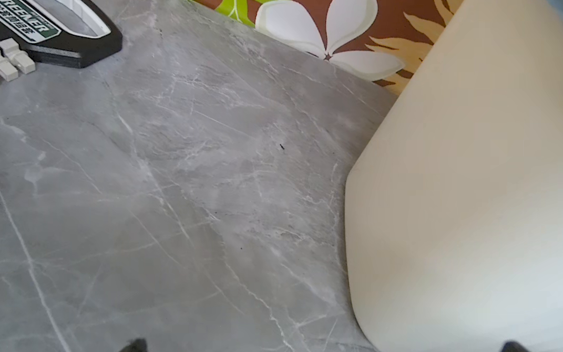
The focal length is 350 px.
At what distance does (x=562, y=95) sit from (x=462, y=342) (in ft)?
0.55

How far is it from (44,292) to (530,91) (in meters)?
0.30

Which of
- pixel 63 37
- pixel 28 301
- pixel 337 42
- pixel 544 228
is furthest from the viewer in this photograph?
pixel 337 42

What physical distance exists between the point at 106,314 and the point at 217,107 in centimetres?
20.4

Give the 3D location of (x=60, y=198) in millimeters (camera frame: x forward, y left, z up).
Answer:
(276, 157, -15)

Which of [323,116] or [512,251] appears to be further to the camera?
[323,116]

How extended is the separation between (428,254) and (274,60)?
320 millimetres

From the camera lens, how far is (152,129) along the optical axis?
33.5 cm

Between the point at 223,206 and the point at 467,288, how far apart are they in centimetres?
20.1

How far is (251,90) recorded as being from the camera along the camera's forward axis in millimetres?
410

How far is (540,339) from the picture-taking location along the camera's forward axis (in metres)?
0.21

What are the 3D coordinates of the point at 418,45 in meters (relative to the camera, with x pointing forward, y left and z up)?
(0.491, -0.202, 0.179)

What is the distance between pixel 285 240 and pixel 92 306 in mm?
147

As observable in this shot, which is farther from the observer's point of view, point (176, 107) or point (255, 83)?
point (255, 83)

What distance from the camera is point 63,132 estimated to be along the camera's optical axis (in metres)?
0.30

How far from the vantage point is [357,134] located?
1.418 ft

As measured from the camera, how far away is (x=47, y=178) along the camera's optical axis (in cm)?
28.0

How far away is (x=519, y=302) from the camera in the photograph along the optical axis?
0.18 m

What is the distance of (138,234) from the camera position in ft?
0.92

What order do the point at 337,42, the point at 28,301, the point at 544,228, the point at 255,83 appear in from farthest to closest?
the point at 337,42 > the point at 255,83 > the point at 28,301 > the point at 544,228

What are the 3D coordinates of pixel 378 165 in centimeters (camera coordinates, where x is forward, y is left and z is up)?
(29.0, -8.3, 0.8)

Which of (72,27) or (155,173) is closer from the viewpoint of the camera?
(155,173)

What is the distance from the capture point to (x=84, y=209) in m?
0.28
